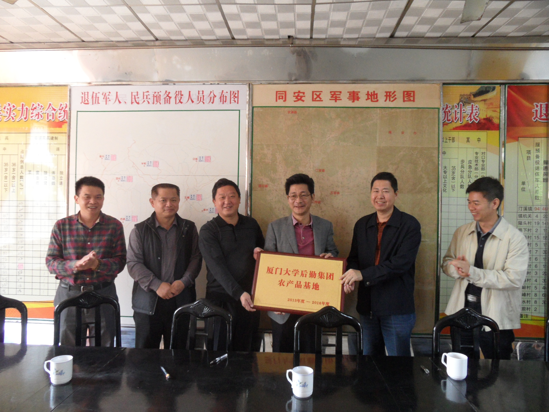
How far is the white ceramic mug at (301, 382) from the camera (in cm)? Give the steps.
Edge pixels: (300, 365), (300, 398)
True size ≈ 12.2 cm
Apparent size = 398 - 365 = 33 px
Focal length ≈ 380 px
Distance = focal length * true size / apparent size = 380 * 12.2 / 33 = 140.5 cm
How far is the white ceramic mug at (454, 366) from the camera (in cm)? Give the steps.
Edge pixels: (454, 352), (454, 379)
True size ≈ 11.7 cm
Apparent size = 379 - 352 = 27 px
Distance = focal length * true size / apparent size = 380 * 11.7 / 27 = 164.7 cm
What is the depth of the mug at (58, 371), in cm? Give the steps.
Edge pixels: (58, 355), (58, 384)
True size ≈ 11.4 cm
Apparent size = 384 - 355 = 29 px
Distance = focal length * true size / apparent size = 380 * 11.4 / 29 = 149.4 cm
